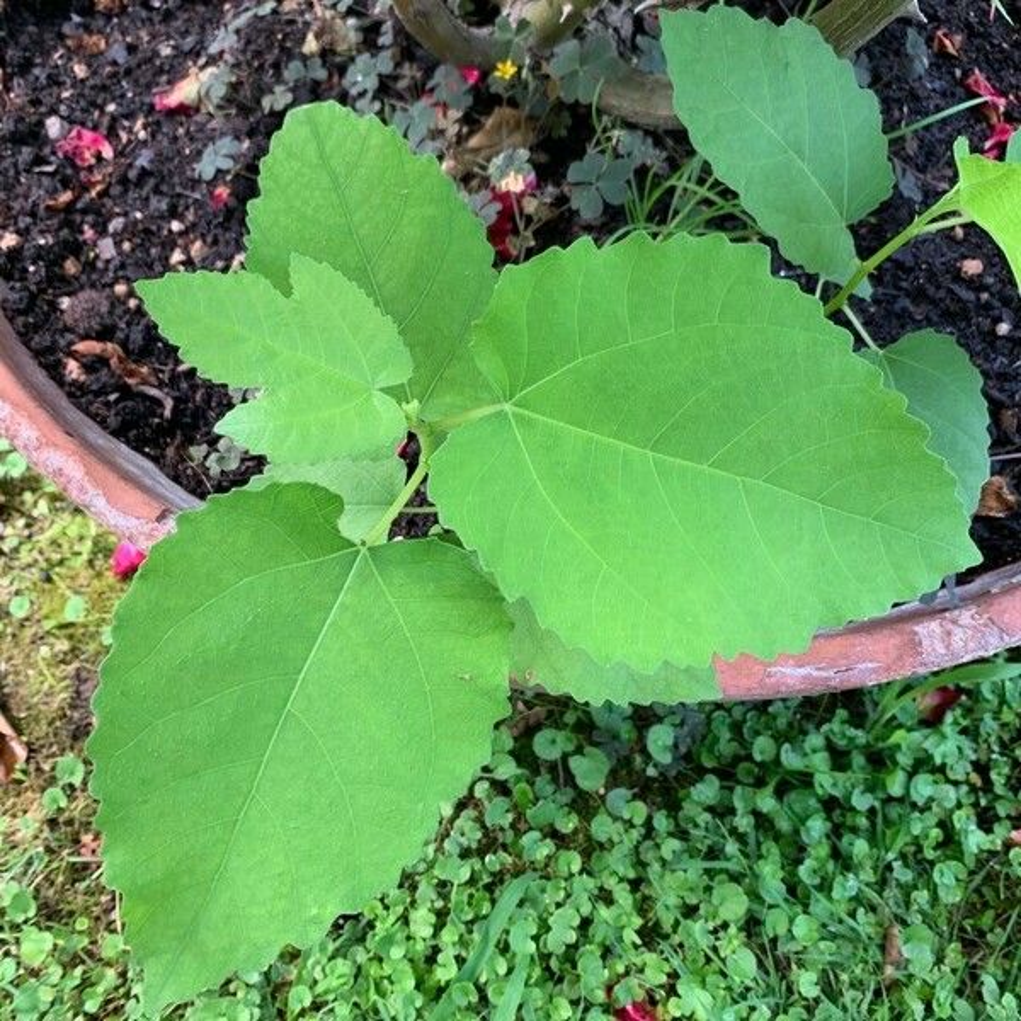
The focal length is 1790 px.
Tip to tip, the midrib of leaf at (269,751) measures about 0.125 meters.
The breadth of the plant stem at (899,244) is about 0.004 meters.
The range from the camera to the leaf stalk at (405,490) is 0.481 meters.
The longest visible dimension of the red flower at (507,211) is 0.031 meters.
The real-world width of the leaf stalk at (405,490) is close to 0.003 meters.
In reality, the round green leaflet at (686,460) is 0.107 meters wide.
